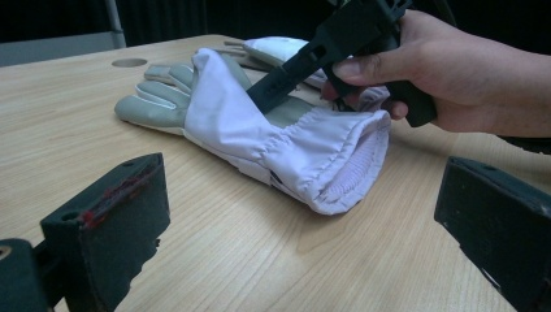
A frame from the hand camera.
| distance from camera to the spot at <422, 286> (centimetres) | 14.4 |
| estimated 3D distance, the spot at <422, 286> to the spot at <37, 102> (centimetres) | 38.3 |
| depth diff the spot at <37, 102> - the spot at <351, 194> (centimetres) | 11.2 |
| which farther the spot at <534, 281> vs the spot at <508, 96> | spot at <508, 96> |
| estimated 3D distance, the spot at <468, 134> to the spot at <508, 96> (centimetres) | 10.5 |
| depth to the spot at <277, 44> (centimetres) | 37.9 |
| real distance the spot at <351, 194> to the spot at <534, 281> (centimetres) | 12.3 |
